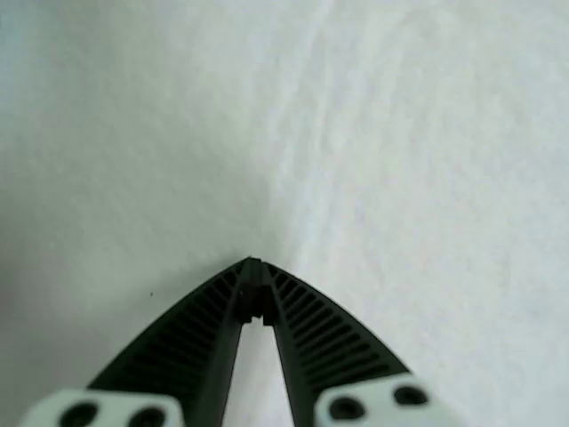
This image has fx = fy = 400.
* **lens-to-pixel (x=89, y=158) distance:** 5.1 in.
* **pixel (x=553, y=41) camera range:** 4.5 in.
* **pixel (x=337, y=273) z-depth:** 5.1 in.
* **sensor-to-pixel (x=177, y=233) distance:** 5.2 in.
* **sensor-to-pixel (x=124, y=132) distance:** 5.1 in.
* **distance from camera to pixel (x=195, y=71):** 4.9 in.
